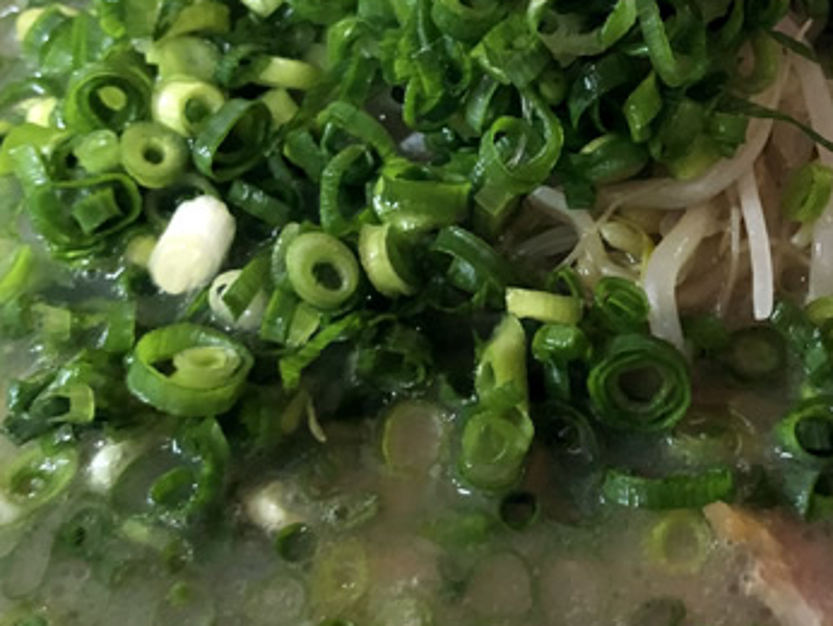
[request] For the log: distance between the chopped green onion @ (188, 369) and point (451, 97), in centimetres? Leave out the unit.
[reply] 3.4
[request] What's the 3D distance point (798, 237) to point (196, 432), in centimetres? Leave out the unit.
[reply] 5.9
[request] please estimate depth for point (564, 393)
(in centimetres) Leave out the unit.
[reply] 17.0
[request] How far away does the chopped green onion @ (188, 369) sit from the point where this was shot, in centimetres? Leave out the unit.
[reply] 16.7
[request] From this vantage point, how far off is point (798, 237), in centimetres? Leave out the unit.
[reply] 18.0
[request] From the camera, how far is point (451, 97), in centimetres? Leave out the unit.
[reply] 17.2
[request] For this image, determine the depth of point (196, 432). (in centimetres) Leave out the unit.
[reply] 16.7
